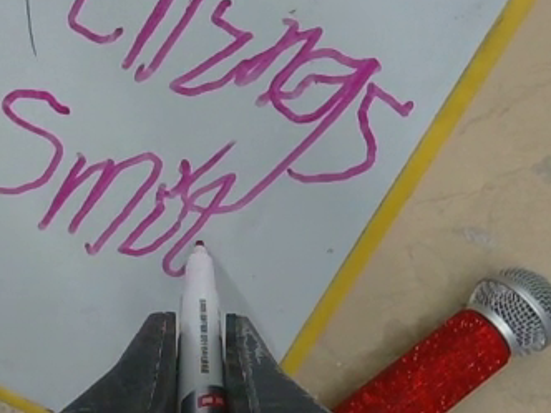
**Question:** Check whether the distance from the camera to the spot at pixel <12, 146> exceeds 420 millimetres.
**Answer:** No.

**Question:** Check whether the distance from the camera to the spot at pixel <85, 93> exceeds 300 millimetres.
**Answer:** No.

**Question:** Check whether the distance from the camera to the spot at pixel <437, 322> exceeds 160 millimetres.
**Answer:** Yes.

**Question:** Check whether the distance from the camera to the spot at pixel <508, 138> exceeds 900 millimetres.
**Answer:** No.

**Question:** Check whether the distance from the camera to the spot at pixel <128, 405> exceeds 35 millimetres.
**Answer:** Yes.

**Question:** Check whether the distance from the camera to the spot at pixel <85, 100> exceeds 250 millimetres.
**Answer:** No.

**Question:** Estimate depth: the spot at pixel <195, 324>.
**Answer:** ~136 millimetres.

